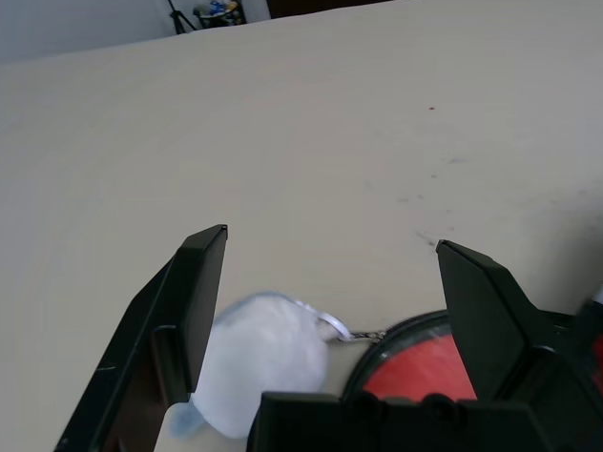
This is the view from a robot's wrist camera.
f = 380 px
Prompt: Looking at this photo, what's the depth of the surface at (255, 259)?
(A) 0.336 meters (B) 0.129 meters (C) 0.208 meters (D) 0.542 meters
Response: A

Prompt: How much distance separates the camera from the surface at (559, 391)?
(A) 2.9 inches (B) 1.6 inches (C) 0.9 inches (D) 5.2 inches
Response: A

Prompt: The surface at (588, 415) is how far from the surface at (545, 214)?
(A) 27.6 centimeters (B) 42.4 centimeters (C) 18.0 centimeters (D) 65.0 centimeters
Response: A

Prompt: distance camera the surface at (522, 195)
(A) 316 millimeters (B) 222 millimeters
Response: A

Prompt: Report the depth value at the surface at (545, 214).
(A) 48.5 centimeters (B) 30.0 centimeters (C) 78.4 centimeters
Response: B

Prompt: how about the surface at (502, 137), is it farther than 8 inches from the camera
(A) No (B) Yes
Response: B

